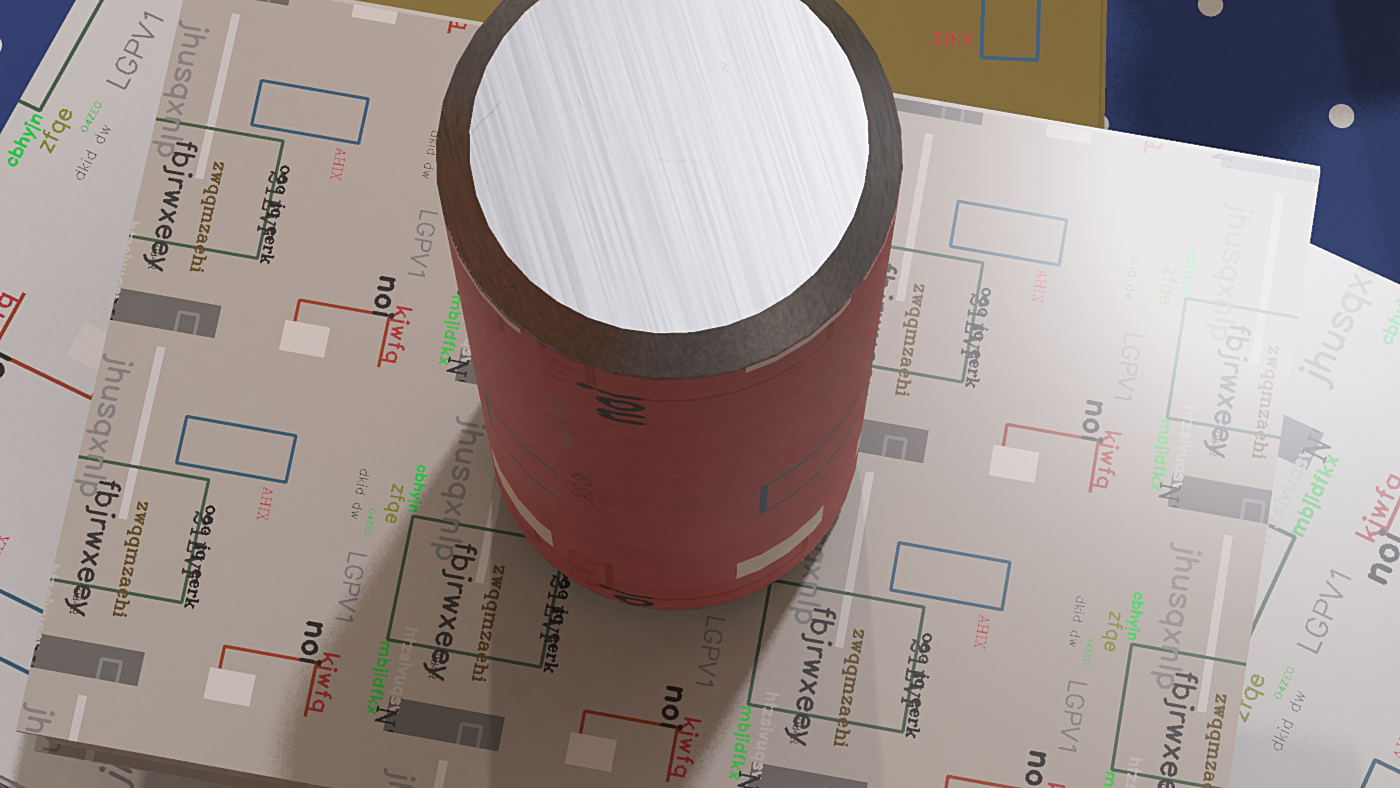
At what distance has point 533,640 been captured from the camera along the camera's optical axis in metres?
0.575

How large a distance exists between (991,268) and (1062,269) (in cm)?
1.0

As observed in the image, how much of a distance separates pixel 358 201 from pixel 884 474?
87 millimetres

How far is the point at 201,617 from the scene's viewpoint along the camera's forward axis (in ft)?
1.891

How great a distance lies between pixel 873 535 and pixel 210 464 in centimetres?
9.6

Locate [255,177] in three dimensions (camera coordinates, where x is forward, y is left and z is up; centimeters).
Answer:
(59.3, 6.5, 3.2)

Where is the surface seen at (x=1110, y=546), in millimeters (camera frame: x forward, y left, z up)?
(579, -59, -22)

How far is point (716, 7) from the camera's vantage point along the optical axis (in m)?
0.458

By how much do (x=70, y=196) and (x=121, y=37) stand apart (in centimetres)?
2.8

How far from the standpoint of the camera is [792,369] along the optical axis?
46.3cm

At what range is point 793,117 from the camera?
45.4cm

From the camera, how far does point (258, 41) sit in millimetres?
599

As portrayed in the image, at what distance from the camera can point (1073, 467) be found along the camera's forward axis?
0.582 metres

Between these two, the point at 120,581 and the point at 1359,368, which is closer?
the point at 120,581

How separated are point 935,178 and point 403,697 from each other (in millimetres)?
109

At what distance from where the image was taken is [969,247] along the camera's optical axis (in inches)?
23.25

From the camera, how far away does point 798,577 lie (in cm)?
57.8

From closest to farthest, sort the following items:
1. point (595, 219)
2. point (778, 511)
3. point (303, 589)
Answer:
point (595, 219)
point (778, 511)
point (303, 589)

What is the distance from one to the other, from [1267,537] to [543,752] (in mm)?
129

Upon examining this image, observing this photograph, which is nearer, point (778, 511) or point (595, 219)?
point (595, 219)

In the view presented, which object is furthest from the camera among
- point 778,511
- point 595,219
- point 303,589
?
point 303,589

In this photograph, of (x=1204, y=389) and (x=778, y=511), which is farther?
(x=1204, y=389)

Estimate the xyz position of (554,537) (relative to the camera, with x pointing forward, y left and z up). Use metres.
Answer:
(0.553, 0.020, -0.020)
